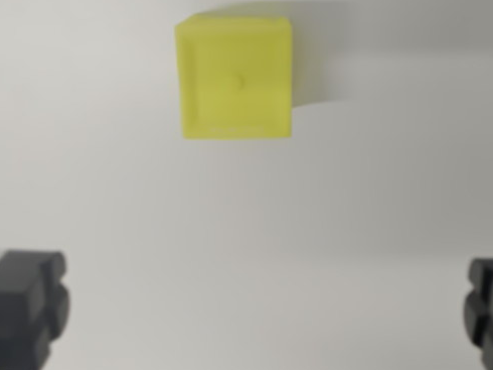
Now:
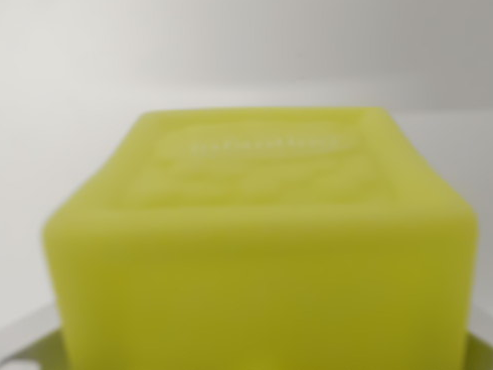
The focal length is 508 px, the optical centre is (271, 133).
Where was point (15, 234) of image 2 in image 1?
[15, 179]
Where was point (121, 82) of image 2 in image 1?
[110, 47]
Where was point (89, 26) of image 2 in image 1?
out of view
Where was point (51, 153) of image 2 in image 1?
[48, 108]
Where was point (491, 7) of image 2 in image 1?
out of view
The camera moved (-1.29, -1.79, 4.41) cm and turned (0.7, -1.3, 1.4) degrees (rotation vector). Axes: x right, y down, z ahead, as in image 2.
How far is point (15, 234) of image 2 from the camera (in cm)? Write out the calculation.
In image 1: (15, 179)
Lens distortion: small
Without the rotation = (15, 179) rotated by (-0.7, 1.3, -1.4) degrees = (30, 191)
Disparity in y = 191 - 234 = -43 px
Pixels from centre = 191 - 133 = 58 px
Depth = (focal length * move down - pixels from centre * move ahead) / disparity = (508 * (-1.79) - 58 * 4.41) / (-43) = (-909.32 - 255.78) / (-43) = -1165.1 / (-43) = 27.1 cm
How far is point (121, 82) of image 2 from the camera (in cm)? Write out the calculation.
In image 1: (110, 47)
Lens distortion: small
Without the rotation = (110, 47) rotated by (-0.7, 1.3, -1.4) degrees = (121, 58)
Disparity in y = 58 - 82 = -24 px
Pixels from centre = 58 - 133 = -75 px
Depth = (focal length * move down - pixels from centre * move ahead) / disparity = (508 * (-1.79) - (-75) * 4.41) / (-24) = (-909.32 - (-330.75)) / (-24) = -578.57 / (-24) = 24.1 cm
